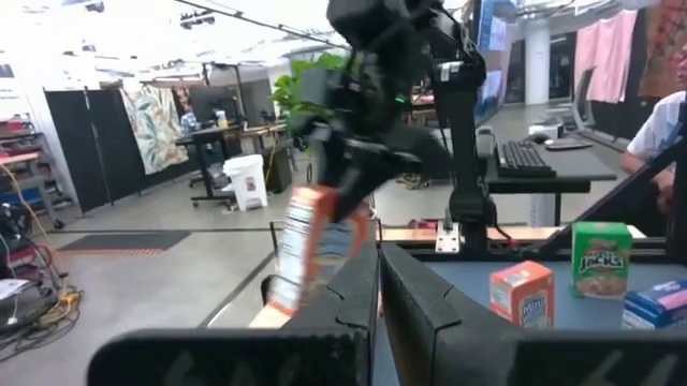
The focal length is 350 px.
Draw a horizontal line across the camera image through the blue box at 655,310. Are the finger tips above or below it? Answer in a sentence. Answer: In the camera image, the finger tips are above the blue box at 655,310.
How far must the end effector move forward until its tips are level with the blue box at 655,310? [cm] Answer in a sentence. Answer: Looking down the gripper's axis, the fingertips are behind the blue box at 655,310 by 20.6 cm.
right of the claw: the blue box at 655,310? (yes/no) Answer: Yes
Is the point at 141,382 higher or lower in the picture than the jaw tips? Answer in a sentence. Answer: In the picture, the point at 141,382 appears lower than the jaw tips.
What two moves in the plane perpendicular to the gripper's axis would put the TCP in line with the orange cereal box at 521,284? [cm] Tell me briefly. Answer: Shift 20.9 cm to the right and 19.9 cm down.
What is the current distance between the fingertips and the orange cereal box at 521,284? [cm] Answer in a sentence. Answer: Distance from the claw tips to the orange cereal box at 521,284 is estimated at 40.0 cm.
